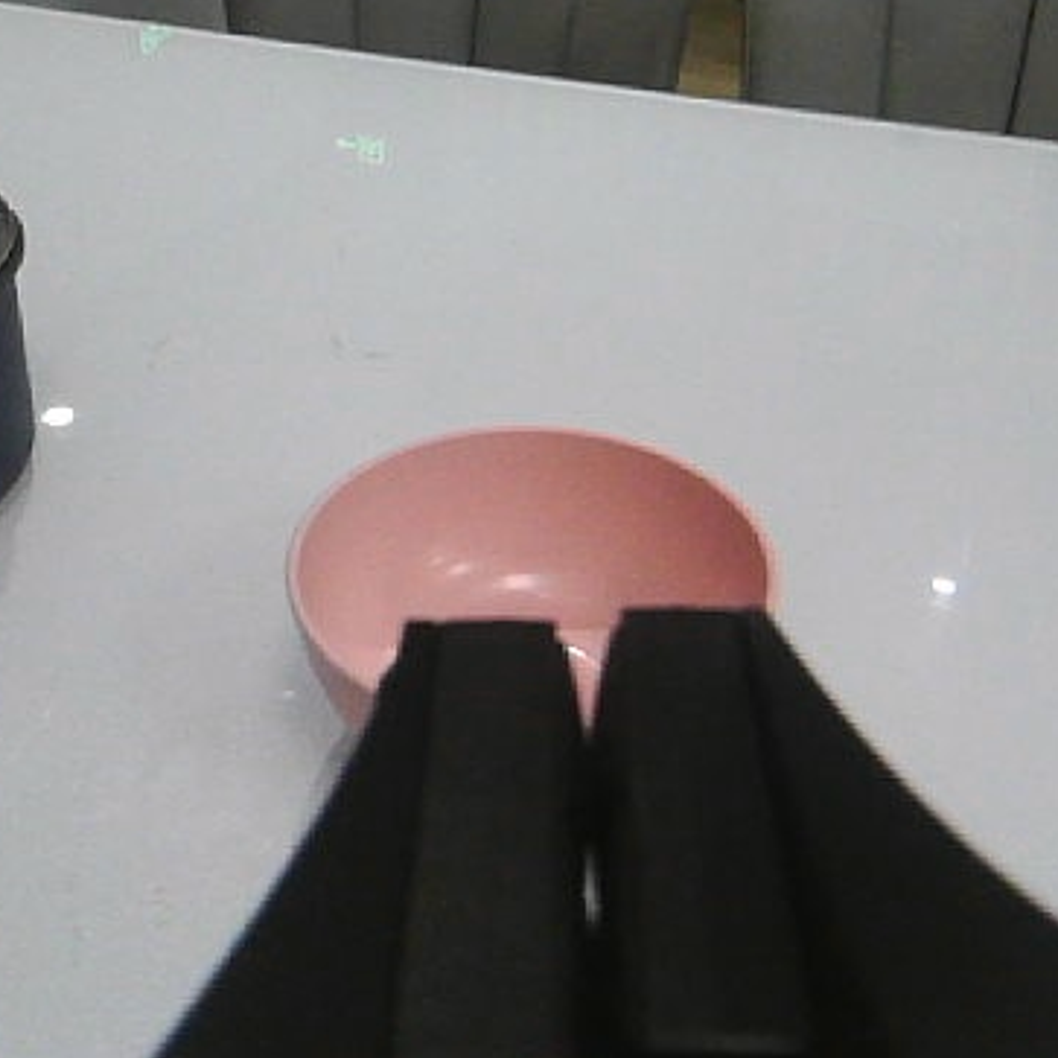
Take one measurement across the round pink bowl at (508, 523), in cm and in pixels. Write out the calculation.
Real span ≈ 13.4 cm
Edges: (289, 582), (769, 558)
Span in pixels = √((769 − 289)² + (582 − 558)²) = 481 px
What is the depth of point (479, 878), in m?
0.079
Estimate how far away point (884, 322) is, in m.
0.654
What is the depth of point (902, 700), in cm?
43.2
